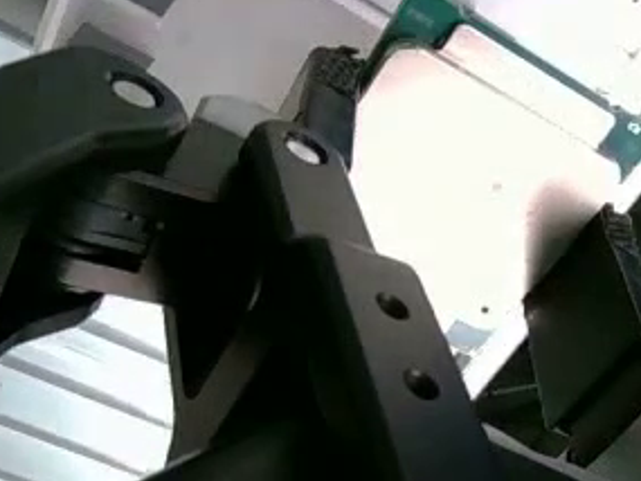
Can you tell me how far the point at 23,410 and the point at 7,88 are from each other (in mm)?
376

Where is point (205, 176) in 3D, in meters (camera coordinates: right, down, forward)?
(-0.014, -0.008, 0.113)

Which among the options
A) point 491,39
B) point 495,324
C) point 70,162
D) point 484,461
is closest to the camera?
point 484,461

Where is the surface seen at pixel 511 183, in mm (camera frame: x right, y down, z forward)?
(32, -9, 147)

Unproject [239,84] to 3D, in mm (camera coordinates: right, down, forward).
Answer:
(-29, -57, 340)

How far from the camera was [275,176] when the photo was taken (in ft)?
0.347

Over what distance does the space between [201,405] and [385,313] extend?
26 millimetres

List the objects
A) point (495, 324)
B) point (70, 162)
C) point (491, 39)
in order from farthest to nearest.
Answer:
point (495, 324), point (491, 39), point (70, 162)

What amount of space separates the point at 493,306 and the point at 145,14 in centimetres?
17.5

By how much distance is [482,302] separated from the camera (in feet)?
0.521

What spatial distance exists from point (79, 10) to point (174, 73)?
4.8 centimetres

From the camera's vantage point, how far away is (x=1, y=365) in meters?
0.432

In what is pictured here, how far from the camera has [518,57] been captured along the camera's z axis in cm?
13.9

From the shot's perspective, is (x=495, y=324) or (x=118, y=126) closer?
(x=118, y=126)

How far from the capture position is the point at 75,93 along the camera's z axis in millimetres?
106

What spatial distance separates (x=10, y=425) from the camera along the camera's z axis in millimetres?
452

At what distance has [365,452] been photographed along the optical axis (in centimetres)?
7.3

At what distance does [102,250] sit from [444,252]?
0.214 feet

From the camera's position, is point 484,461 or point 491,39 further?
point 491,39

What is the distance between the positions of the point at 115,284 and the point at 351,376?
42 millimetres

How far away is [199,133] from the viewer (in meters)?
0.121

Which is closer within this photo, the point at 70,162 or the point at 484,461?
the point at 484,461

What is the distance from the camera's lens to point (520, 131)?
142mm
